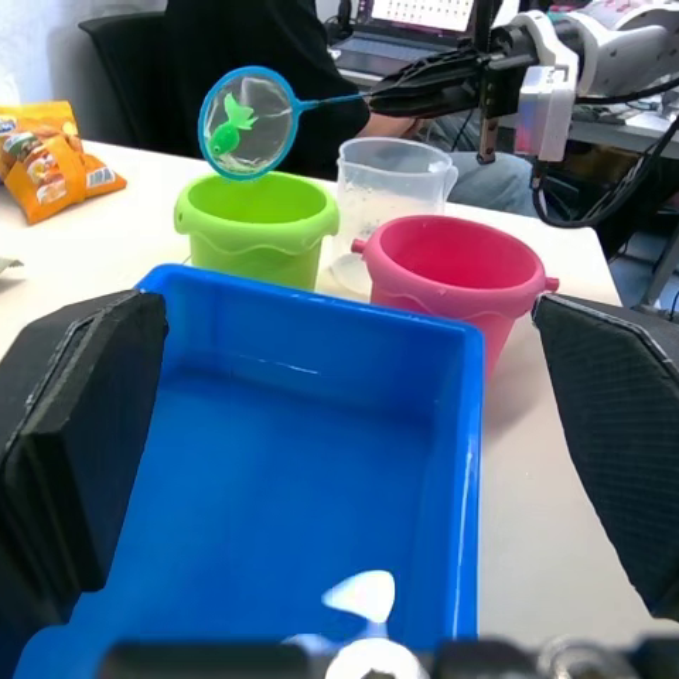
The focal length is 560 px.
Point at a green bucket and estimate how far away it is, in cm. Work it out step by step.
Position in the image: (259, 229)
Opposite edges: (175, 206), (321, 237)
Size in pixels = √((321 - 175)² + (237 - 206)²) = 149 px
True size ≈ 9.7 cm
Distance = focal length × true size / size in pixels = 560 × 9.7 / 149 = 36.5 cm
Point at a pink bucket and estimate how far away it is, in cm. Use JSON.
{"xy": [449, 268], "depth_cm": 40.3}
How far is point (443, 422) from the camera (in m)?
0.28
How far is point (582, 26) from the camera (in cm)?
37.4
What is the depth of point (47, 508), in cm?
6.0
